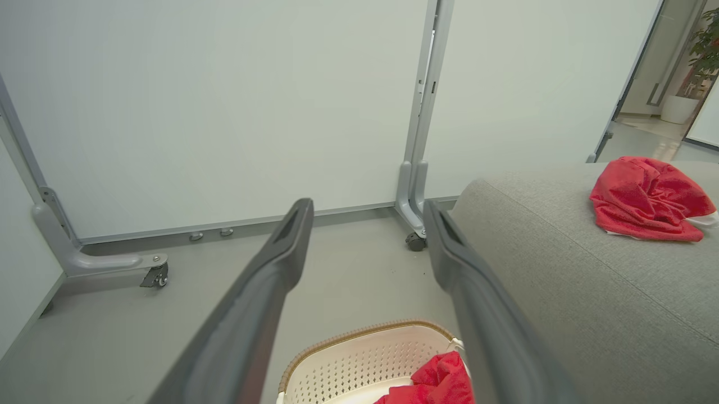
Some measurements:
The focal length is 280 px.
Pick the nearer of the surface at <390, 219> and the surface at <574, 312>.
the surface at <574, 312>
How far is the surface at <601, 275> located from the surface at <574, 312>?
7.0 centimeters
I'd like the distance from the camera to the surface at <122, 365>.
51.8 centimeters
